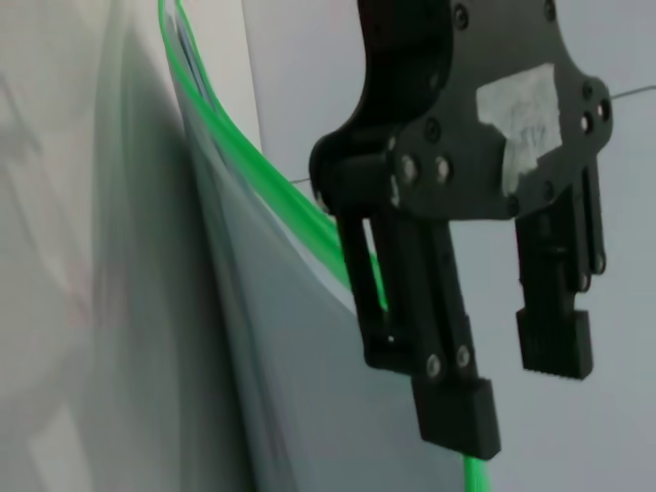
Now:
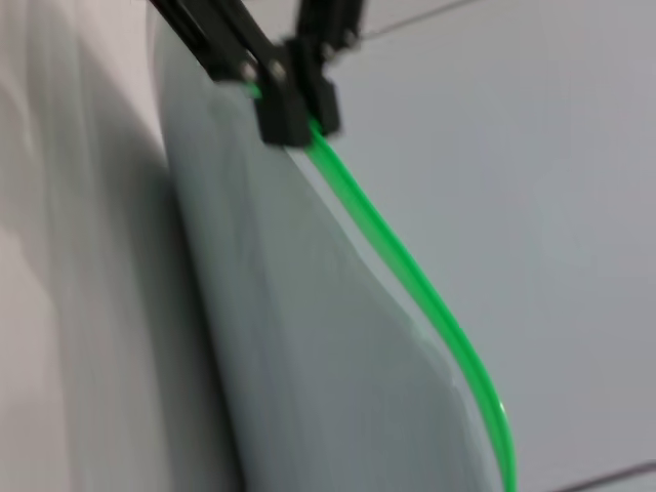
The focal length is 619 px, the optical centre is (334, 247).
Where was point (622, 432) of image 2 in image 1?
out of view
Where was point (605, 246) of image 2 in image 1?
out of view
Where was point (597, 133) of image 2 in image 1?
out of view
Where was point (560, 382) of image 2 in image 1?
out of view
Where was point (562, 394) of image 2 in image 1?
out of view
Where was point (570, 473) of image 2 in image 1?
out of view
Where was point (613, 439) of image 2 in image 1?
out of view
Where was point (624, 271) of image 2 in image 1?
out of view
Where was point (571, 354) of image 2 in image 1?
out of view
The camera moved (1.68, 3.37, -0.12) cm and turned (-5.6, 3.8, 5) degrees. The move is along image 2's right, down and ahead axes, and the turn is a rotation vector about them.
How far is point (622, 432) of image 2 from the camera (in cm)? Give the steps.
Match in image 1: out of view, so can't triangulate
Depth by eye ≈ 37.6 cm
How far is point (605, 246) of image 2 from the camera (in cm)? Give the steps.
Match in image 1: out of view, so can't triangulate
Depth by eye ≈ 42.5 cm
